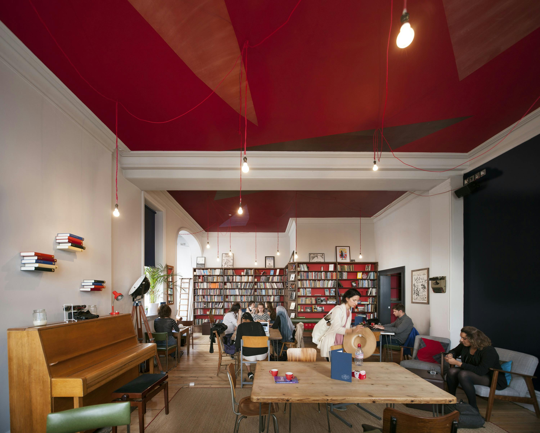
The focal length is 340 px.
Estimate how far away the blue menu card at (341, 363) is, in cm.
298.2
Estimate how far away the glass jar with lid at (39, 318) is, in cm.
316.8
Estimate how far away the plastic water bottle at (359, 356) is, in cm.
333.2
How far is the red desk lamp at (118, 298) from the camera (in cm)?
513.3
